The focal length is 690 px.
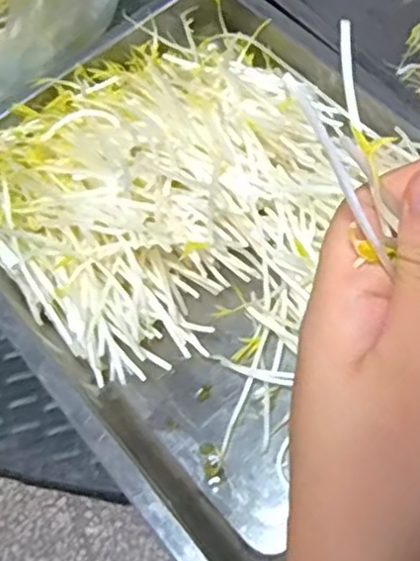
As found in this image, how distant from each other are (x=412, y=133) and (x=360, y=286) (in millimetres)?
227

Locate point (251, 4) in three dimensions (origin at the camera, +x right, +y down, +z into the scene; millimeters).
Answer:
(29, -186, 465)

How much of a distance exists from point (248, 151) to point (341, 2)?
175 millimetres

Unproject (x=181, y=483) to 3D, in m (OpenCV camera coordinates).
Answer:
(-0.013, 0.103, 0.360)

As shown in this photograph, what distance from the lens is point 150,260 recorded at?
0.413 meters

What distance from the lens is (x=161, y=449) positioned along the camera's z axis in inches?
14.82

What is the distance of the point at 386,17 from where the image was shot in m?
0.495

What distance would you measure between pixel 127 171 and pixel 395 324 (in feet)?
0.768

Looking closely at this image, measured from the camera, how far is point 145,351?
40.1cm

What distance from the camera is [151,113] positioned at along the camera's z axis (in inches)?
16.44

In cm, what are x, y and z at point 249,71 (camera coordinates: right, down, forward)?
(2.7, -13.5, 44.5)

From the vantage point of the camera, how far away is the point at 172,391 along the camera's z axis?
398 mm

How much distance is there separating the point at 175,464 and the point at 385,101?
9.52 inches

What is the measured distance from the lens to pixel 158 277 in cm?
41.2

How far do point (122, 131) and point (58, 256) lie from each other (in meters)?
0.081

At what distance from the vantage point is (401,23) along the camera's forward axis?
490 mm

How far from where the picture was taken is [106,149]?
40.4cm

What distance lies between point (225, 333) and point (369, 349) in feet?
0.719
